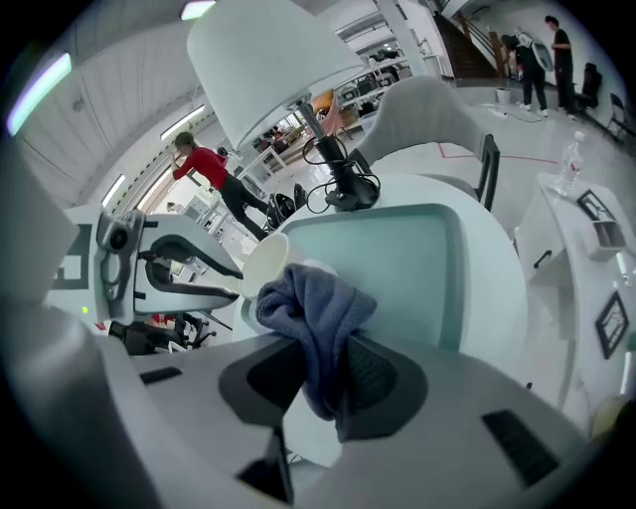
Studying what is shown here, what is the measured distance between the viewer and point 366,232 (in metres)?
0.226

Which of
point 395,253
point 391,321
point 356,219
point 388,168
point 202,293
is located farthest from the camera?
point 388,168

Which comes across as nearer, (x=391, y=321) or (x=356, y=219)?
(x=391, y=321)

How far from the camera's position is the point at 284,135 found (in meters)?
3.617

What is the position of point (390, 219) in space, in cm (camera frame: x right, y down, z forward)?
(10.3, -5.1, 21.5)

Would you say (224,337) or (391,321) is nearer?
(391,321)

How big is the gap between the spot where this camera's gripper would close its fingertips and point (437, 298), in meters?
0.126

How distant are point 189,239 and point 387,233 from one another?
0.768ft

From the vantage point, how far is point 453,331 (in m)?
0.101

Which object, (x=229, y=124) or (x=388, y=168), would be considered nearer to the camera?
(x=229, y=124)

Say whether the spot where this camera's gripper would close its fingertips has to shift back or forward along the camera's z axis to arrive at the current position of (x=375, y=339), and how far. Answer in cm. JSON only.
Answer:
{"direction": "back", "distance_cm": 3.0}

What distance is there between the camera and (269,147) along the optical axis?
2439 millimetres

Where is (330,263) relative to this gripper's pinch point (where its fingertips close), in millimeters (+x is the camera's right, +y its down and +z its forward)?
(19, -35, 123)

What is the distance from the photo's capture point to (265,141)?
3.519 metres

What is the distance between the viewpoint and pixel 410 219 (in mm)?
194

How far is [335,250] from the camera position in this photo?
24.0 cm

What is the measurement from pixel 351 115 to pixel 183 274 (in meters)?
5.321

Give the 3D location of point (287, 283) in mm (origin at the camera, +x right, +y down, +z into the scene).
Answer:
(-25, 23, 106)

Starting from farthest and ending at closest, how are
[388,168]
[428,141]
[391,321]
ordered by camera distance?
[388,168], [428,141], [391,321]

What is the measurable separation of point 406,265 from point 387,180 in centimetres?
19.1

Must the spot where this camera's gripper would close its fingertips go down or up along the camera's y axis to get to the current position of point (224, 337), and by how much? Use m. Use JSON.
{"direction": "down", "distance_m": 0.946}

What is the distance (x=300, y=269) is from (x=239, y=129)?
16.1 centimetres

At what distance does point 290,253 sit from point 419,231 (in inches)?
6.55

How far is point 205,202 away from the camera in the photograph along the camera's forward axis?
1.621m

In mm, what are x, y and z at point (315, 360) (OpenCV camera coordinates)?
(-4, 69, 84)

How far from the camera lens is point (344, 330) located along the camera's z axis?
0.292ft

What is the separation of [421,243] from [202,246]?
0.787 feet
